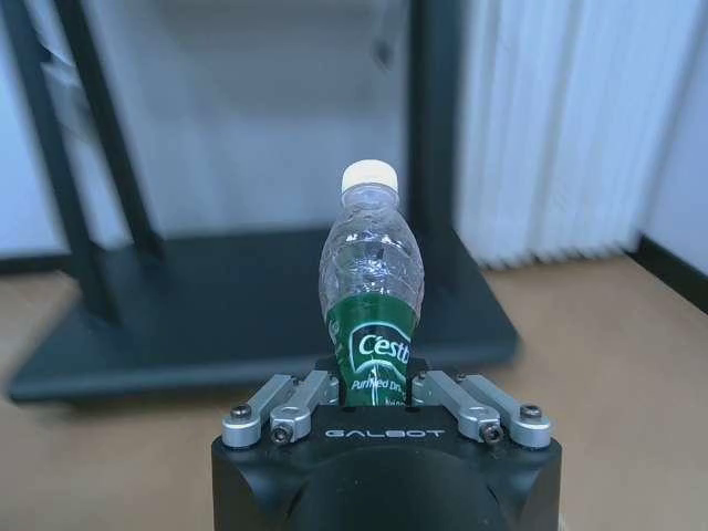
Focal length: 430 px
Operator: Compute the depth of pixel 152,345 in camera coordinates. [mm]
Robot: 607 mm
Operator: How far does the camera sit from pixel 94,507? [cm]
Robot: 50.0 cm
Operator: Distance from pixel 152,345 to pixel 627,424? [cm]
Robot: 65.4 cm
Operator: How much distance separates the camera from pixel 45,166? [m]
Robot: 0.567 m
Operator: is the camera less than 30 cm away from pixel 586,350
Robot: No
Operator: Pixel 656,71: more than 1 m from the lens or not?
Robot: No
